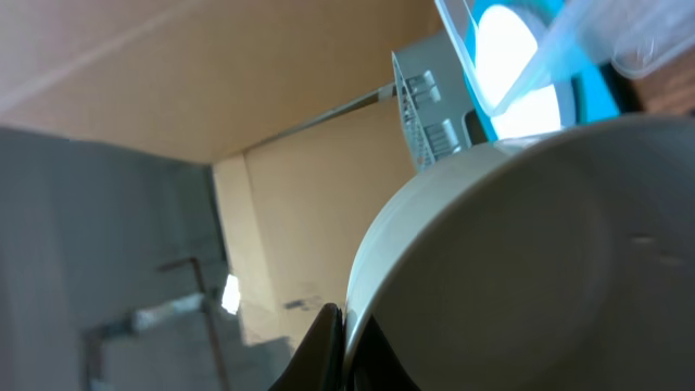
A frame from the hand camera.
<question>how far apart pixel (525, 83) and pixel (126, 89)
A: 39.1 cm
B: 67.8 cm
C: 117.5 cm</question>
<answer>B</answer>
<question>Say which is nearer to the lens: pixel (525, 83) or pixel (383, 65).
A: pixel (383, 65)
B: pixel (525, 83)</question>
<answer>B</answer>
<question>Does the gap between the lens and pixel (126, 89) exceed 100 cm?
A: Yes
B: No</question>
<answer>B</answer>
<question>Compute the depth of pixel (106, 241) in camera coordinates.
A: 233.3 cm
B: 144.7 cm
C: 606.5 cm
D: 376.1 cm</question>
<answer>A</answer>
